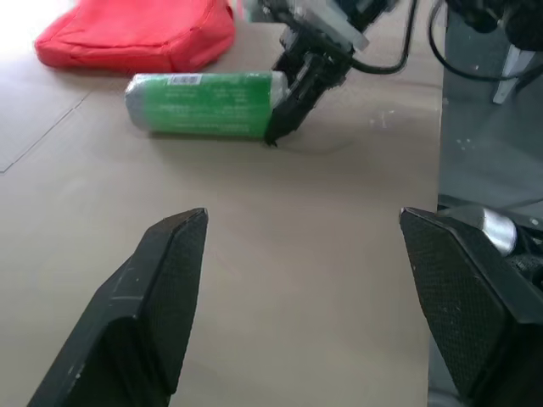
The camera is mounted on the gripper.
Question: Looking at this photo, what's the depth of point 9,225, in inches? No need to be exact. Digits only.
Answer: 11

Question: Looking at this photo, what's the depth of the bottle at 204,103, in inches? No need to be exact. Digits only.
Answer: 12

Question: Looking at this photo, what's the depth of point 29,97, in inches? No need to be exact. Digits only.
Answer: 15

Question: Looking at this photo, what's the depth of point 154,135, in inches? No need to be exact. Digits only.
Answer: 13

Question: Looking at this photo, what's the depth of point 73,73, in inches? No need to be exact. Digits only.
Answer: 16

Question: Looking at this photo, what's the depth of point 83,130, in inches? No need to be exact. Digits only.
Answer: 13

